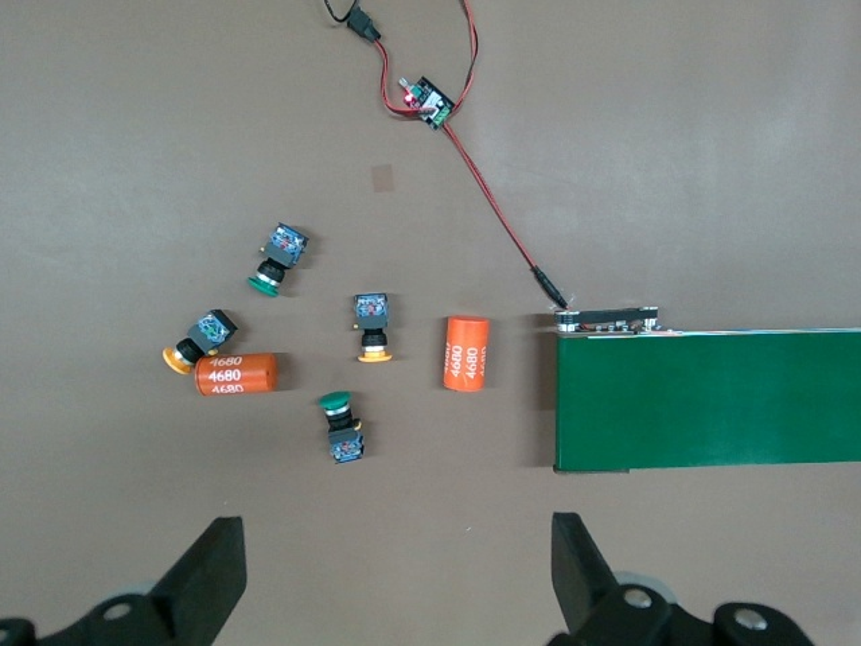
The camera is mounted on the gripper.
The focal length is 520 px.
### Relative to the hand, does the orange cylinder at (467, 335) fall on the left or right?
Right.

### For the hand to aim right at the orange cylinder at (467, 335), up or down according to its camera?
Up.

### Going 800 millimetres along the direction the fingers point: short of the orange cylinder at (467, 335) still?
No.

